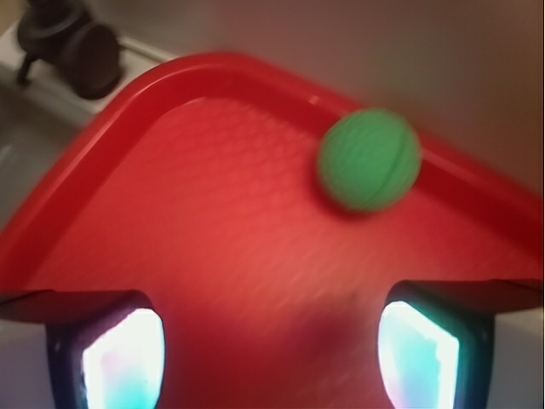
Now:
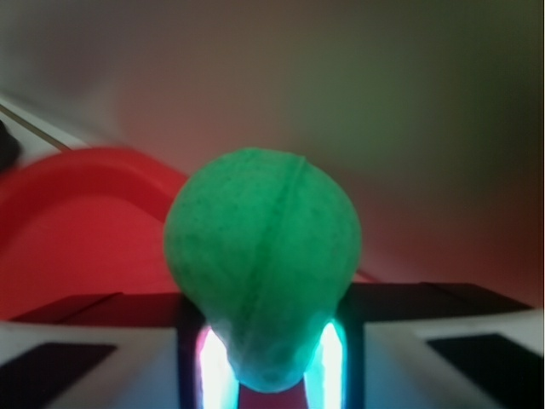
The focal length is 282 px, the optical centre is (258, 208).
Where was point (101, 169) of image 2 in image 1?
[210, 64]
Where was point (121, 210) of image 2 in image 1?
[229, 103]
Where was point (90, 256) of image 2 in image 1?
[209, 142]
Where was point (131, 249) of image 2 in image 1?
[245, 135]
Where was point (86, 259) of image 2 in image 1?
[205, 145]
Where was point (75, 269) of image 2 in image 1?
[197, 153]
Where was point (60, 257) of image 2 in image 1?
[180, 144]
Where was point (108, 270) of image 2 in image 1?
[227, 153]
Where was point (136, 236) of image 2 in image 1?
[247, 125]
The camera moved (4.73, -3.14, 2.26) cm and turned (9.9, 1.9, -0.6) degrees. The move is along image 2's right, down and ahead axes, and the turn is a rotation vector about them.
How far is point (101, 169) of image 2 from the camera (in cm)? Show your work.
Match in image 1: (210, 64)
Lens distortion: small
With the camera's turn undone = (210, 64) rotated by (-9.9, -1.9, 0.6) degrees = (205, 120)
Parallax in x = 205 - 101 = 104 px
Pixels from centre = 205 - 258 = -53 px
Depth = (focal length * move right - pixels from centre * move ahead) / parallax = (282 * 4.73 - (-53) * 2.26) / 104 = (1333.86 - (-119.78)) / 104 = 1453.64 / 104 = 14.0 cm
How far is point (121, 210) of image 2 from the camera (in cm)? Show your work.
Match in image 1: (229, 103)
Lens distortion: small
With the camera's turn undone = (229, 103) rotated by (-9.9, -1.9, 0.6) degrees = (222, 155)
Parallax in x = 222 - 121 = 101 px
Pixels from centre = 222 - 258 = -36 px
Depth = (focal length * move right - pixels from centre * move ahead) / parallax = (282 * 4.73 - (-36) * 2.26) / 101 = (1333.86 - (-81.36)) / 101 = 1415.22 / 101 = 14.0 cm
